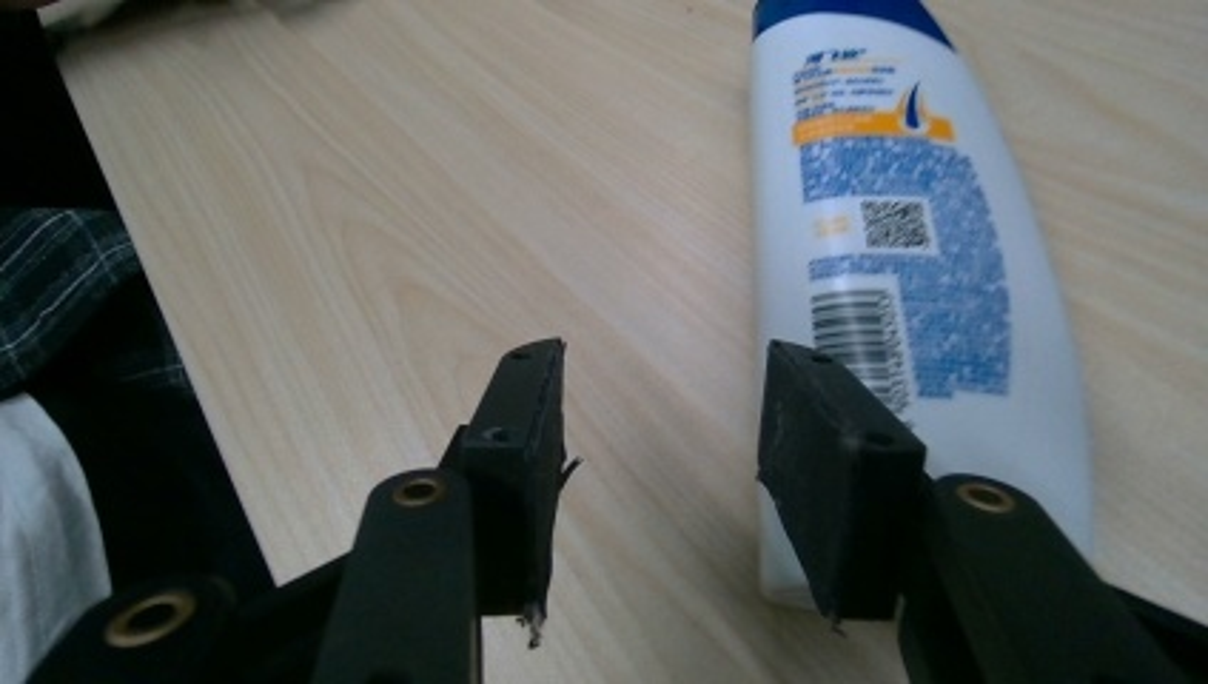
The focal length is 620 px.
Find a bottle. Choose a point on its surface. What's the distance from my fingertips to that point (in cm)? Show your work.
Where the fingertips would meet: pixel (652, 377), depth ≈ 11.2 cm
Bottle: pixel (913, 243), depth ≈ 12.3 cm
Forward = object depth − fingertip depth = 12.3 − 11.2 = 1.1 cm
Right of the fingertips ≈ 5.3 cm
Down from the fingertips ≈ -2.6 cm
Distance = √(forward² + right² + down²) = √(1.1² + 5.3² + (-2.6)²) = 6.0 cm
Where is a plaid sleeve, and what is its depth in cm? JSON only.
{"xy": [58, 286], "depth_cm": 26.6}
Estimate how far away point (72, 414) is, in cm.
25.6
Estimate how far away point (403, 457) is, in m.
0.16
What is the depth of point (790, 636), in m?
0.12
